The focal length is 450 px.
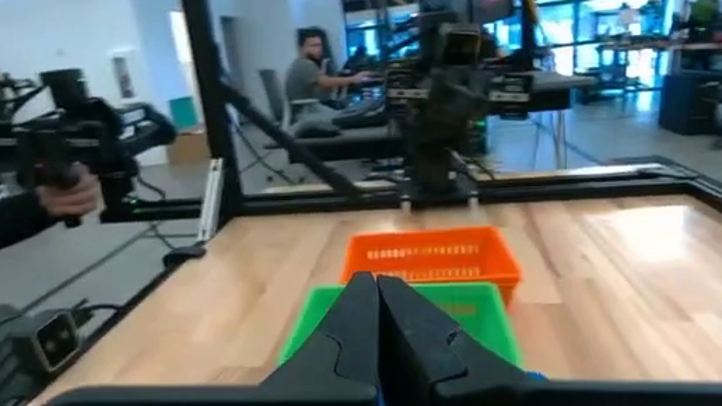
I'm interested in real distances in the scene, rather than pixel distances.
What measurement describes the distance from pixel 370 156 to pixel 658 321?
0.75 m

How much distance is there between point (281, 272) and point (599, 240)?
401mm

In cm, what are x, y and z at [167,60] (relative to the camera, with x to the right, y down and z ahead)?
(-241.5, -176.3, 550.1)

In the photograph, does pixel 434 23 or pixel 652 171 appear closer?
pixel 434 23

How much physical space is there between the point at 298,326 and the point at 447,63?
403mm

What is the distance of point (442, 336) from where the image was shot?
0.07 m

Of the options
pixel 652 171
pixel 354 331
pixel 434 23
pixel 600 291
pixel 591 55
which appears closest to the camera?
pixel 354 331

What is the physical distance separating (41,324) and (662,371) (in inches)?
20.65

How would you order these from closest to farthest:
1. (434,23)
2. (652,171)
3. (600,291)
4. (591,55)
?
(600,291) < (434,23) < (652,171) < (591,55)

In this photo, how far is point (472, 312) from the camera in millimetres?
381

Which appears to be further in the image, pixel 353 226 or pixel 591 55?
pixel 591 55

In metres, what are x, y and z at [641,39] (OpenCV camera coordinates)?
(2.722, -1.584, 4.569)

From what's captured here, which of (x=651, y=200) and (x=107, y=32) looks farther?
(x=107, y=32)

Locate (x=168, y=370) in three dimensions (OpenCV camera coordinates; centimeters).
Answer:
(-17.6, 15.3, 39.8)

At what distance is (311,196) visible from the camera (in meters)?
0.82

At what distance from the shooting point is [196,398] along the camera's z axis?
3.4 centimetres

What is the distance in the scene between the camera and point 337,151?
107.5cm

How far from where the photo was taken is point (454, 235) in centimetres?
49.5

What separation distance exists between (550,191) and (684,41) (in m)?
4.61

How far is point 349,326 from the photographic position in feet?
0.25

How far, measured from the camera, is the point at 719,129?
414.8 centimetres

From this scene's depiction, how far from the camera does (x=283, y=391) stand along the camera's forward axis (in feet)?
0.12

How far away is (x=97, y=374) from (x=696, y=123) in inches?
202.09
